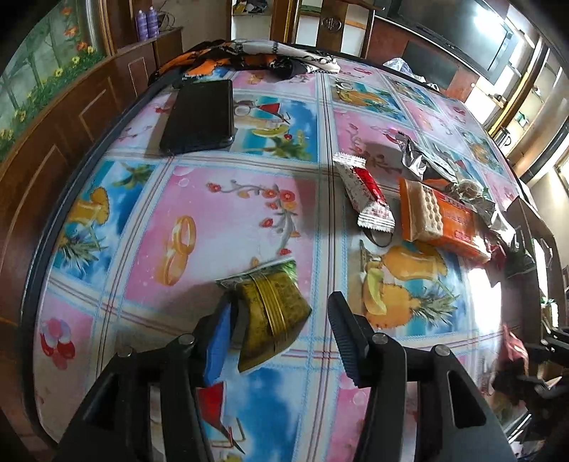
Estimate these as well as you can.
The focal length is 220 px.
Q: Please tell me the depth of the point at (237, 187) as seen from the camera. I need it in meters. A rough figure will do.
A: 0.17 meters
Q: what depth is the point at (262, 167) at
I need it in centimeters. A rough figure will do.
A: 18 centimeters
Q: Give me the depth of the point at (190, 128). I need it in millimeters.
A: 191 millimeters
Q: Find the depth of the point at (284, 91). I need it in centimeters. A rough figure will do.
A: 26 centimeters
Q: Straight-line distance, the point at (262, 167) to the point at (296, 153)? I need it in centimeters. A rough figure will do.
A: 4 centimeters
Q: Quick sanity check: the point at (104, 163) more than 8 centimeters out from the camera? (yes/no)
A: Yes
